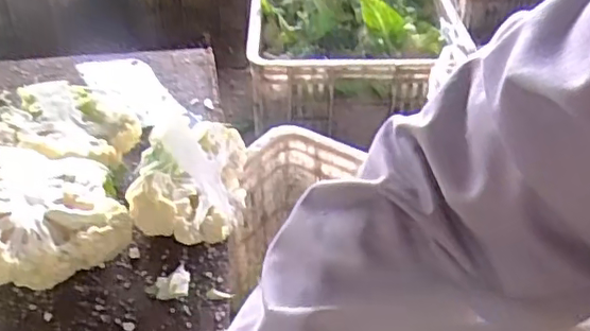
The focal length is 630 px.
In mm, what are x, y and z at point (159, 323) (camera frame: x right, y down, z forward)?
(-116, 135, 535)

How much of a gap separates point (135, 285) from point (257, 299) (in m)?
0.259

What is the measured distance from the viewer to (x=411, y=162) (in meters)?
0.302

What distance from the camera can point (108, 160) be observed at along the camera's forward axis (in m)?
0.624

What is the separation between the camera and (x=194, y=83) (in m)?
0.854

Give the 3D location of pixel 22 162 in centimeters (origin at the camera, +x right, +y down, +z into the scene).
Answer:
(-24.3, -0.2, 56.0)

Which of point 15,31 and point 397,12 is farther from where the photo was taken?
point 15,31

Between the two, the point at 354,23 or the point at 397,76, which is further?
the point at 354,23

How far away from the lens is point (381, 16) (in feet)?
3.495

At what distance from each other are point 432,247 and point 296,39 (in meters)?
0.854

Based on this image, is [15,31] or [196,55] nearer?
[196,55]

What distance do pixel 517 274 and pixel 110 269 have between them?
407mm

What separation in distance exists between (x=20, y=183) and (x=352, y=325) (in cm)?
37.4

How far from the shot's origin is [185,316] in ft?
1.772

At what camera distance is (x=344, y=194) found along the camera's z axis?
31.4cm

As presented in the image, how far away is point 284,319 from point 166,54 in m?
0.700

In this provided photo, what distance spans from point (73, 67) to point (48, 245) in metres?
0.411

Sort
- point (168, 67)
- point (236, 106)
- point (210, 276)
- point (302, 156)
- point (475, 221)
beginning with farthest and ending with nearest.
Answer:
1. point (236, 106)
2. point (168, 67)
3. point (302, 156)
4. point (210, 276)
5. point (475, 221)

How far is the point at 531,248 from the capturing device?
270 mm

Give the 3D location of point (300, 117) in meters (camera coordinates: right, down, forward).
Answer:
(0.010, -0.079, 1.030)

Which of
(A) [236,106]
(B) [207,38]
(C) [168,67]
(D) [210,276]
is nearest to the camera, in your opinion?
(D) [210,276]

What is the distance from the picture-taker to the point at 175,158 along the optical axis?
0.574 m

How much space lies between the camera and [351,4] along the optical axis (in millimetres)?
1110
